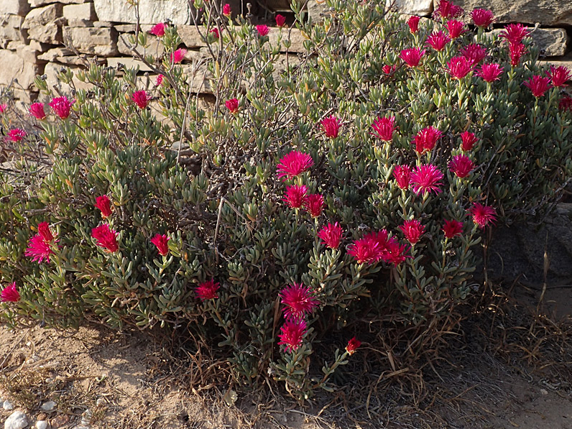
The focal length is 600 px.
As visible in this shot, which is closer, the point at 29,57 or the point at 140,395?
the point at 140,395

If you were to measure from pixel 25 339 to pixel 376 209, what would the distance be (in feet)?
4.68

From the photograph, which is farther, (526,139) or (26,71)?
(26,71)

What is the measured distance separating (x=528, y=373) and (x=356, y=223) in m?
0.87

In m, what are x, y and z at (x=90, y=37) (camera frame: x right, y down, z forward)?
(-1.46, -1.33, 4.46)

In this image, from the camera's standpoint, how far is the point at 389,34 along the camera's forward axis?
2.42 metres

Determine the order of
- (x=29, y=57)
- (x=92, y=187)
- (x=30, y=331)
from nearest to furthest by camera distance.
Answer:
(x=92, y=187) → (x=30, y=331) → (x=29, y=57)

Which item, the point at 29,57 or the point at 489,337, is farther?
the point at 29,57

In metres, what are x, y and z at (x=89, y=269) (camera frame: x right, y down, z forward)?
(-0.60, 0.16, 1.86)

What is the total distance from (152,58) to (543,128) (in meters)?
1.50

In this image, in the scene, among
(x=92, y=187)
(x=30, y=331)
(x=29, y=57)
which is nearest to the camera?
(x=92, y=187)

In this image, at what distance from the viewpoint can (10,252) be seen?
2049 millimetres

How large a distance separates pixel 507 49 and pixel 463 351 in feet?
3.95

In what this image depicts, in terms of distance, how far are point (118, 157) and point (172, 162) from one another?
0.58ft

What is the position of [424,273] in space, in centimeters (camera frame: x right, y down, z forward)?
(41, 18, 179)

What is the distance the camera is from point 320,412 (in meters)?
1.89

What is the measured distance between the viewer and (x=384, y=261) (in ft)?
5.91

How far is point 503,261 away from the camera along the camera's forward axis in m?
2.55

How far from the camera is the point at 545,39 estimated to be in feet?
9.06

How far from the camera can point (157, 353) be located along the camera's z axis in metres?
2.11

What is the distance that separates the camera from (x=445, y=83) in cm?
206

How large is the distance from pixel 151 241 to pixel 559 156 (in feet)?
4.54

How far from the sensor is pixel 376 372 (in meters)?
2.04
